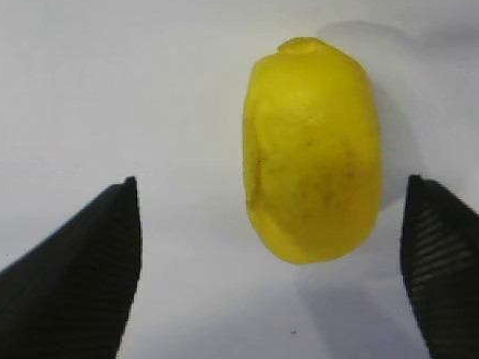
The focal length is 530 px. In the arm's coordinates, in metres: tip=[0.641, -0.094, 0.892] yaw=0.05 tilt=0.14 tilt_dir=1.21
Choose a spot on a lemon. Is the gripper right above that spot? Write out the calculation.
Lemon: at (312, 151)
Spot straight below the gripper: (263, 169)
Gap right in the image ≈ 0.013 m
Gap up in the image ≈ 0.005 m
Image right, in the arm's axes = (cos(yaw), sin(yaw)) = (cos(0.05), sin(0.05)) = (0.999, 0.050)
Image up, in the arm's axes = (-sin(yaw), cos(yaw)) = (-0.050, 0.999)
Move = gap right · image right + gap up · image up = 0.013 · (0.999, 0.050) + 0.005 · (-0.050, 0.999) = (0.013, 0.006) m
Target = tip + move = (0.641, -0.094) + (0.013, 0.006) = (0.654, -0.088) m
Distance to move = √(0.013² + 0.006²) = 0.014 m
Lined up (within 0.02 m)? 0.014 < 0.02, so yes
